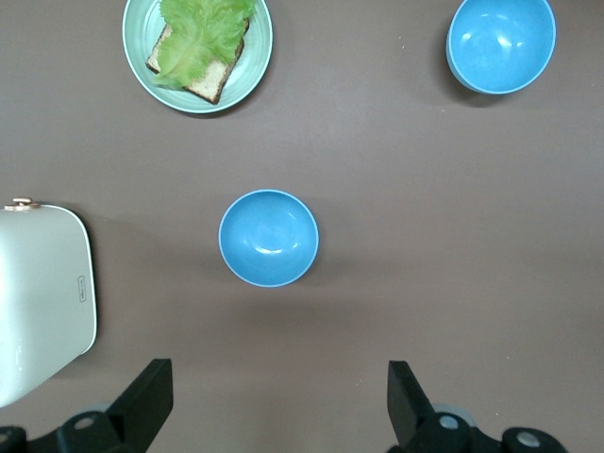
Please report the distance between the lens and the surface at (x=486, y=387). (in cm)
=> 58.4 cm.
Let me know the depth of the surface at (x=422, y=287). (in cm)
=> 55.7 cm.
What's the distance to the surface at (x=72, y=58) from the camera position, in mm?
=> 504 mm.
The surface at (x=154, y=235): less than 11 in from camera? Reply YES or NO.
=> NO.
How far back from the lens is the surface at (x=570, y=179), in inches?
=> 20.8 in.
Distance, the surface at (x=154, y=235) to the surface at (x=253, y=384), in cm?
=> 28.2 cm.
